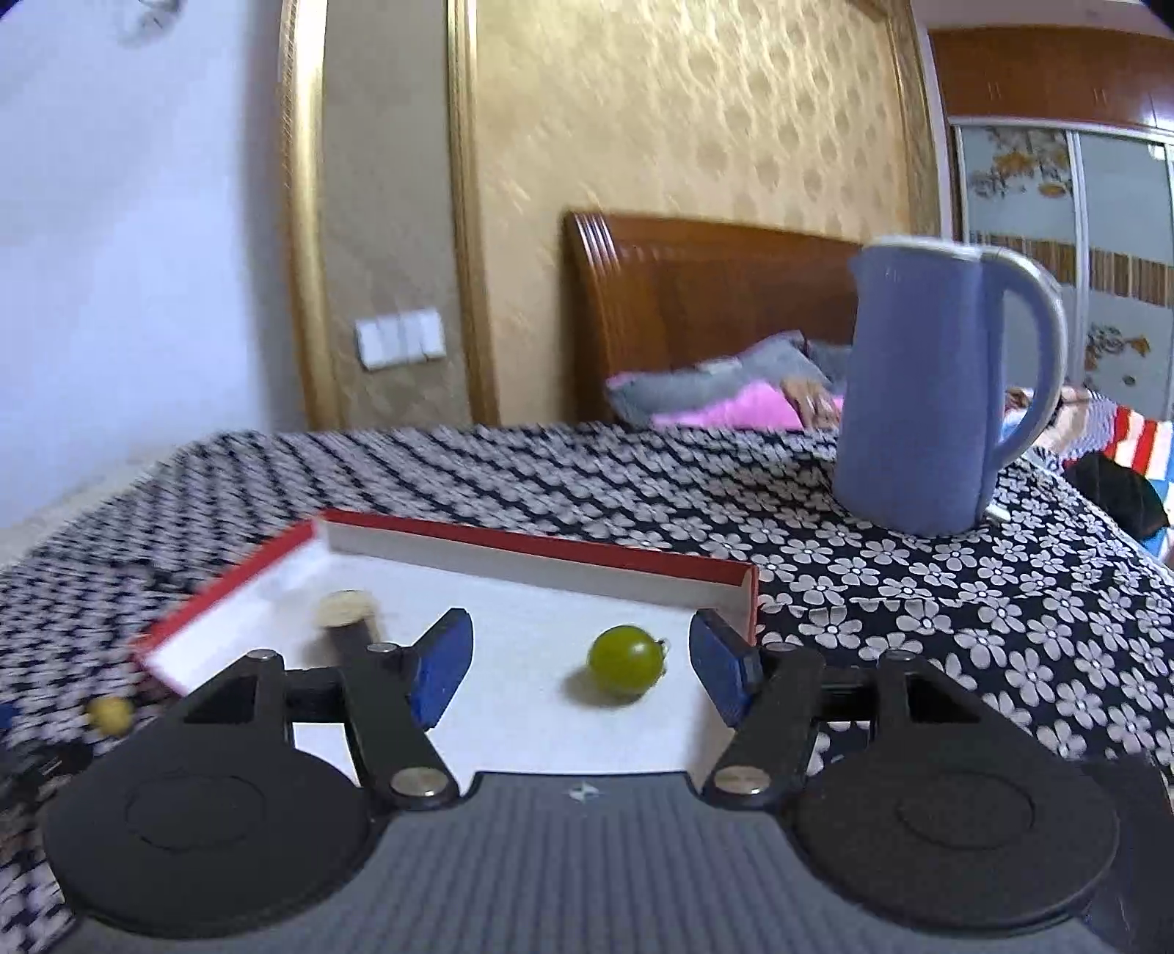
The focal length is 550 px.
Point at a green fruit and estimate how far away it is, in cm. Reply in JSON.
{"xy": [626, 663], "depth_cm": 24.1}
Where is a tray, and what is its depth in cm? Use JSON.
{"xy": [513, 545], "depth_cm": 34.0}
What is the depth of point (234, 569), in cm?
31.1
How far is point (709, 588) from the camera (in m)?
0.30
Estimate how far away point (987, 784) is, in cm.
4.5
